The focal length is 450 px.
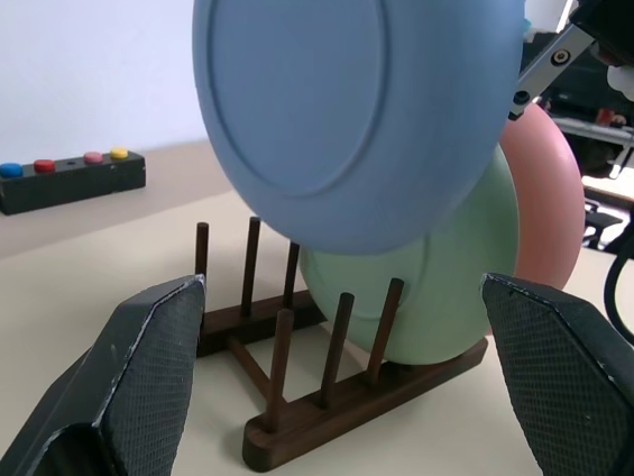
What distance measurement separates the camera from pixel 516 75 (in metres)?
0.180

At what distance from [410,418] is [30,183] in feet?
1.500

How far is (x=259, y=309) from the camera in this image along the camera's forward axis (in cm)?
35.1

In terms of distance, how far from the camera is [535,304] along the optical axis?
0.082 m

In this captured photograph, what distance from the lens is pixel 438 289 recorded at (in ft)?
0.863

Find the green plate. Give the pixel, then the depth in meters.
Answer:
[437, 284], 0.262 meters

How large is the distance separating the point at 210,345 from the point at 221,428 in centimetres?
6.9

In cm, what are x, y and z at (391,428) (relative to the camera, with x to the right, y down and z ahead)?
(4.8, 12.3, 28.3)

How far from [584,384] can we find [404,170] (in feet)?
0.411

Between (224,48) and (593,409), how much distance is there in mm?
217

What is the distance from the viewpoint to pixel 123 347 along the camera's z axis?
0.065 metres

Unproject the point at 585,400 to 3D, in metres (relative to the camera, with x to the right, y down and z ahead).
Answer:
(0.040, 0.024, 0.067)

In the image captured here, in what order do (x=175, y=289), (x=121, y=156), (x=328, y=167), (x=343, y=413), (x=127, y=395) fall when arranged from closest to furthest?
(x=127, y=395) → (x=175, y=289) → (x=328, y=167) → (x=343, y=413) → (x=121, y=156)

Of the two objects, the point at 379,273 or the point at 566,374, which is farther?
the point at 379,273

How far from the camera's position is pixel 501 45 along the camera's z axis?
0.166m

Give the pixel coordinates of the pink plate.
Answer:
[550, 199]

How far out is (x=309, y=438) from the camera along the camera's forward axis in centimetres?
25.4

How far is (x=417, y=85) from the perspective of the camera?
168 millimetres

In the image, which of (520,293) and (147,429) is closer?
(147,429)
